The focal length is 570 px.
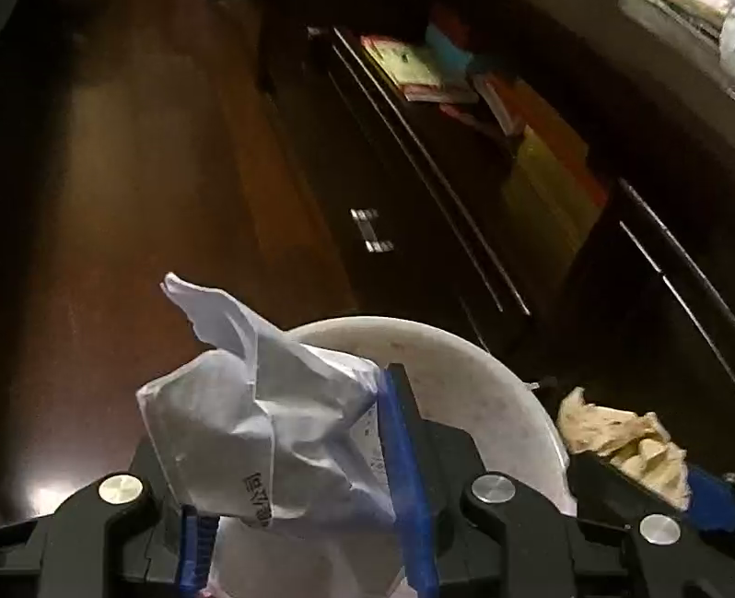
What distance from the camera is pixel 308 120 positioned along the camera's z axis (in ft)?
3.375

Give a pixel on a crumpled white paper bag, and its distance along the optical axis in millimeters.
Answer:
[276, 433], 80 millimeters

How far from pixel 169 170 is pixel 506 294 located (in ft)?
2.711

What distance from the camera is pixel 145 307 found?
0.861 meters

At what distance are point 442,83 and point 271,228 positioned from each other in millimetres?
437

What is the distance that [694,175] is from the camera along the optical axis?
0.303 meters

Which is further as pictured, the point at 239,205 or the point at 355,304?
the point at 239,205

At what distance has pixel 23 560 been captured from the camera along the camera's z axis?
2.41 inches

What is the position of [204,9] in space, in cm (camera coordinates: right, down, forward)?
(-54.4, -98.0, 168.3)

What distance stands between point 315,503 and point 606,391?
382 millimetres

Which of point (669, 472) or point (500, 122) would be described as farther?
point (500, 122)

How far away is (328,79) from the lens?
34.70 inches

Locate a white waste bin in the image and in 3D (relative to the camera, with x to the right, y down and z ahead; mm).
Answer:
[506, 397], at (90, 65, 357)

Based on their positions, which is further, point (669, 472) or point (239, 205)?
point (239, 205)

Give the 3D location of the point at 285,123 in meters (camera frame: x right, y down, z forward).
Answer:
(-0.175, -0.380, 1.180)

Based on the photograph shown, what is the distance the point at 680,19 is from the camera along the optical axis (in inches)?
13.81

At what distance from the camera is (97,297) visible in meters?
0.845

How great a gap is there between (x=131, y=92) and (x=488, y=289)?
1.129 metres

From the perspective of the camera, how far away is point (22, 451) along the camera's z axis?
0.643 m

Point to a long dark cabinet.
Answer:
(541, 156)
